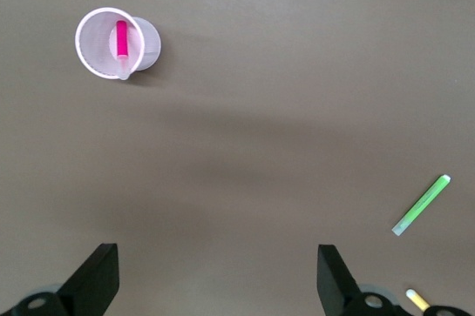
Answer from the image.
end effector centering move for the pink marker at (122, 57) (meters; use signs: + is right and up) ... [-0.145, 0.125]
approach-axis distance from the jaw tips to the pink marker at (122, 57) (meters) ... 0.290
